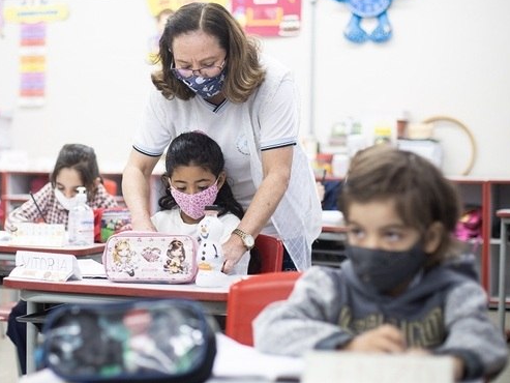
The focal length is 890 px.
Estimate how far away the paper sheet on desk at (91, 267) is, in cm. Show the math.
Opposite edges: (78, 268), (104, 268)
Actual size ≈ 7.7 cm
Apparent size = 104 - 78 = 26 px
Distance from the camera = focal length * actual size / apparent size = 890 * 7.7 / 26 = 263.6 cm
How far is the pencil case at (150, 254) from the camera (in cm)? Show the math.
Opposite edges: (102, 257), (196, 259)
Actual size ≈ 25.0 cm
Apparent size = sqrt((196 - 102)^2 + (259 - 257)^2) = 94 px
Distance from the camera = focal length * actual size / apparent size = 890 * 25.0 / 94 = 236.7 cm
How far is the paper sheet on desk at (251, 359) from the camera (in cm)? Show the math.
Opposite edges: (215, 355), (304, 364)
Actual size ≈ 14.0 cm
Apparent size = sqrt((304 - 215)^2 + (364 - 355)^2) = 89 px
Distance from the camera = focal length * actual size / apparent size = 890 * 14.0 / 89 = 140.0 cm
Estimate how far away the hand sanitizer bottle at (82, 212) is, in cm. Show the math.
Opposite edges: (79, 187), (81, 245)
Actual size ≈ 22.8 cm
Apparent size = sqrt((81 - 79)^2 + (245 - 187)^2) = 58 px
Distance from the camera = focal length * actual size / apparent size = 890 * 22.8 / 58 = 349.9 cm
